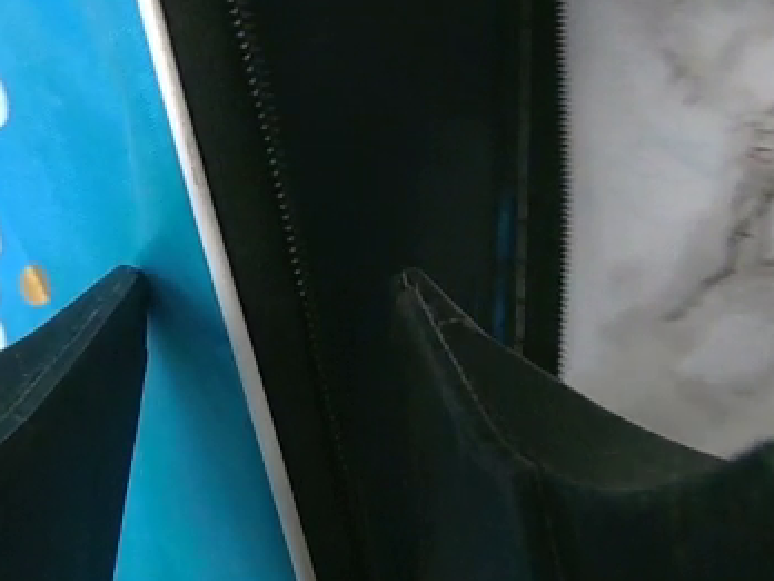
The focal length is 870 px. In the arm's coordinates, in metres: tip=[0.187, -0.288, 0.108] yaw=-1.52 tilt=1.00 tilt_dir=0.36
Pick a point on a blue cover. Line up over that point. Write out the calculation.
Blue cover: at (65, 183)
Spot straight below the gripper: (268, 287)
Offset right in the picture ≈ -0.035 m
Offset up in the picture ≈ 0.018 m
Picture right, in the arm's axes = (cos(yaw), sin(yaw)) = (cos(-1.52), sin(-1.52)) = (0.051, -0.999)
Picture up, in the arm's axes = (-sin(yaw), cos(yaw)) = (0.999, 0.051)
Move = offset right × picture right + offset up × picture up = -0.035 × (0.051, -0.999) + 0.018 × (0.999, 0.051) = (0.016, 0.036) m
Goal = tip + move = (0.187, -0.288) + (0.016, 0.036) = (0.203, -0.252) m
Distance to move = √(0.016² + 0.036²) = 0.039 m
Lined up already (within 0.02 m)? 0.039 ≥ 0.02, so no
